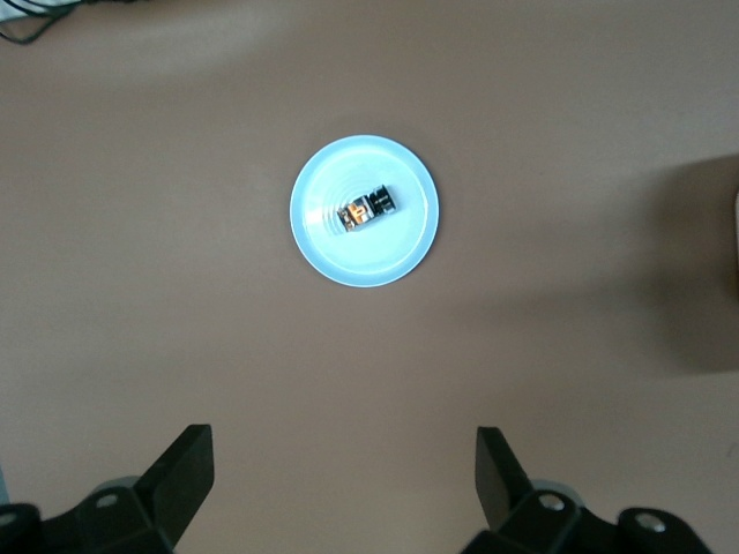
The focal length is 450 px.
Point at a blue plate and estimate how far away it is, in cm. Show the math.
Location: (398, 248)
Endpoints: (364, 135), (364, 286)
Span in pixels = 286 - 135 = 151 px
Actual span ≈ 18.7 cm
Depth = focal length × actual span / span in pixels = 450 × 18.7 / 151 = 55.7 cm
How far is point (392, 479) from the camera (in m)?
0.619
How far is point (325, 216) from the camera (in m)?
0.573
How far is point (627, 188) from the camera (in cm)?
53.0
